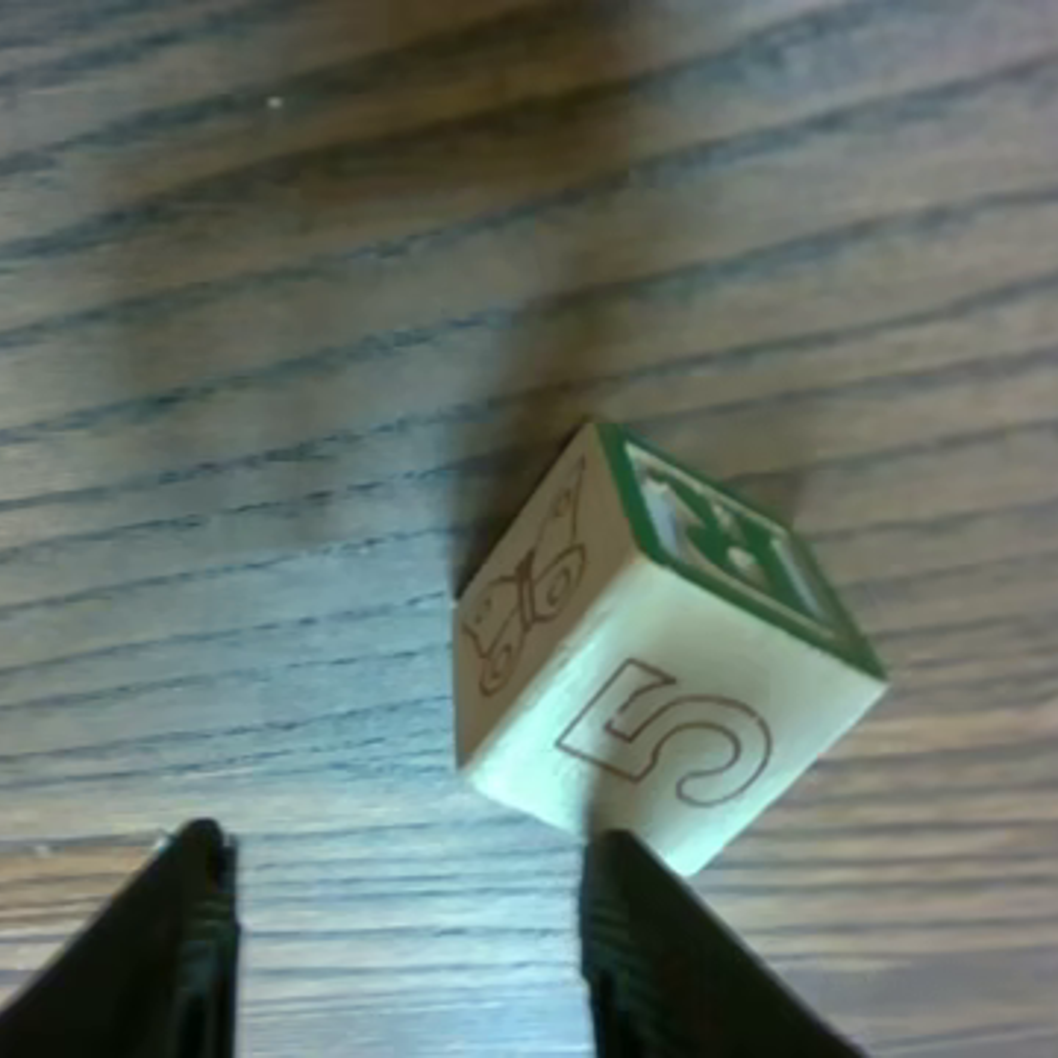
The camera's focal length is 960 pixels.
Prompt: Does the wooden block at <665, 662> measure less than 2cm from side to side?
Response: No.

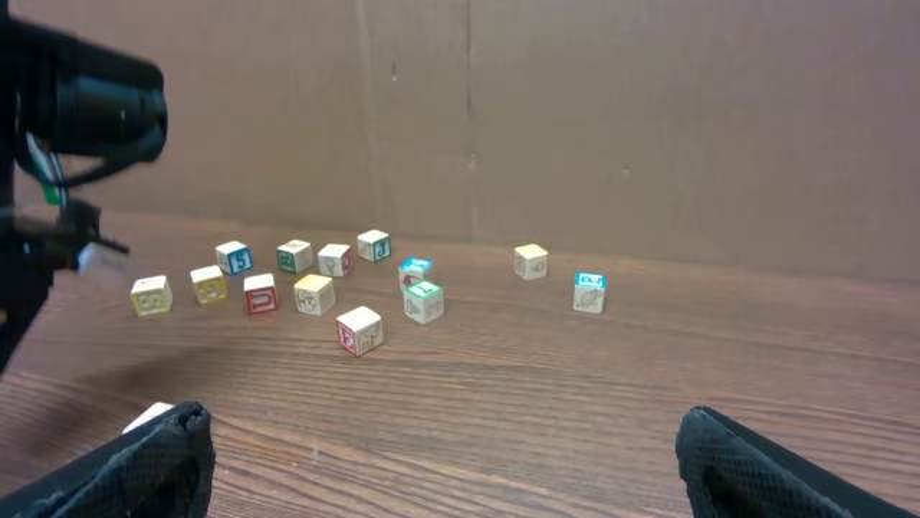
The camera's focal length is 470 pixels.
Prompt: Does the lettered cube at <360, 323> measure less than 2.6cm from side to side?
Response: No.

